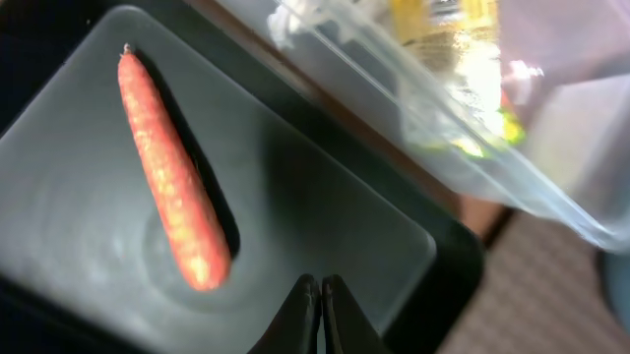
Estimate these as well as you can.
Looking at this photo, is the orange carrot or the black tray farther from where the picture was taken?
the black tray
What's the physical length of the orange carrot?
5.4 in
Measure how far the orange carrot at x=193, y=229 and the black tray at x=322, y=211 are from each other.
3.1 in
